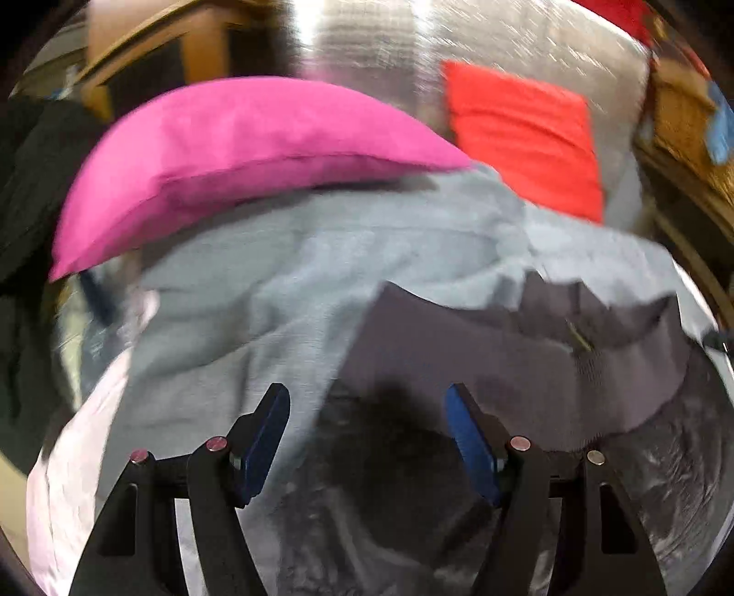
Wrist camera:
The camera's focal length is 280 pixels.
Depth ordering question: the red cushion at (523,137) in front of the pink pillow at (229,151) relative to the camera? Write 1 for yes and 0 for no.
0

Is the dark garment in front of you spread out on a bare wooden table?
No, the dark garment is lying on a light grey-blue cloth.

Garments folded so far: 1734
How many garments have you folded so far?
I have folded 1734 garments so far.

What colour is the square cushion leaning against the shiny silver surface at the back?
Orange-red

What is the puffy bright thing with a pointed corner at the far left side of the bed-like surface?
It's a pillow.

